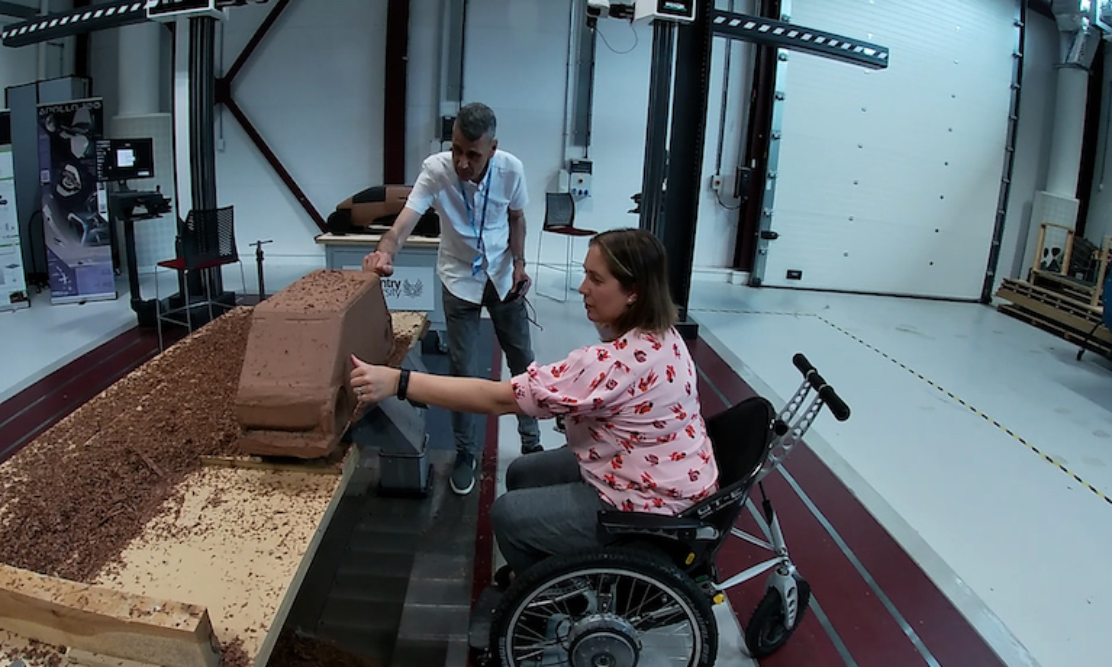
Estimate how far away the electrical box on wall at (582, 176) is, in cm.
690.8
